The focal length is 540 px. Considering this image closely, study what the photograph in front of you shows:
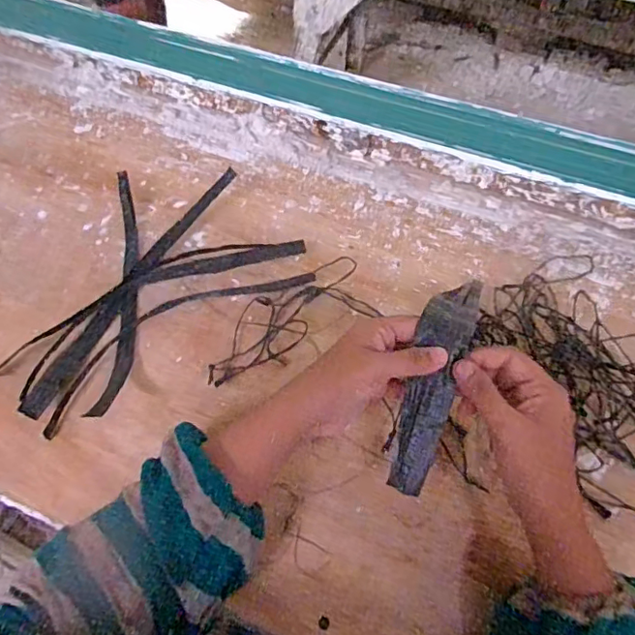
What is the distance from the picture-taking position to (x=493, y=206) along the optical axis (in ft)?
2.011

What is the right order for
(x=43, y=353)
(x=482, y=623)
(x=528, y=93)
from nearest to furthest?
(x=482, y=623), (x=43, y=353), (x=528, y=93)

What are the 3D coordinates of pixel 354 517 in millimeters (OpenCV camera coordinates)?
(27, 147, 430)

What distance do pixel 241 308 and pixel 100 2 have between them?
1.318m

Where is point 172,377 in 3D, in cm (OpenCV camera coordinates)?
(-12.6, 5.0, 47.5)

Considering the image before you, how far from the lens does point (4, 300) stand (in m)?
0.504

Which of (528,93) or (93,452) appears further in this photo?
(528,93)

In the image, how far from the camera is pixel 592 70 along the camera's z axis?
7.056 ft

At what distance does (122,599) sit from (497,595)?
239 millimetres

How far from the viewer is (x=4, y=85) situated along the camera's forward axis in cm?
69.1

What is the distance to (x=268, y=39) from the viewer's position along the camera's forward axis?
2322 mm

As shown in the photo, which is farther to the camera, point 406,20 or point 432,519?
point 406,20

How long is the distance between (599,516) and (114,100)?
0.705m

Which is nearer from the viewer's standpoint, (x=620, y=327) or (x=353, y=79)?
(x=620, y=327)

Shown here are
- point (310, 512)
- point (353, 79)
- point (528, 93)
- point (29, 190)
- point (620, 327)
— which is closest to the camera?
point (310, 512)

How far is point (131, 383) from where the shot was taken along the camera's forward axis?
46.5cm

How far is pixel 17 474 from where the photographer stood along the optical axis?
42.5 centimetres

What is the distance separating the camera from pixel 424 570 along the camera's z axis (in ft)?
1.363

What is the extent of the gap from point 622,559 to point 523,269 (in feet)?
0.867

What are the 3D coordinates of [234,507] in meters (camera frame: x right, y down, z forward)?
(-0.054, 0.119, 0.364)

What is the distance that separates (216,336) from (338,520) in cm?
18.9

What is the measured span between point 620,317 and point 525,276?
3.73 inches

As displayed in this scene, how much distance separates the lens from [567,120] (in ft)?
6.988
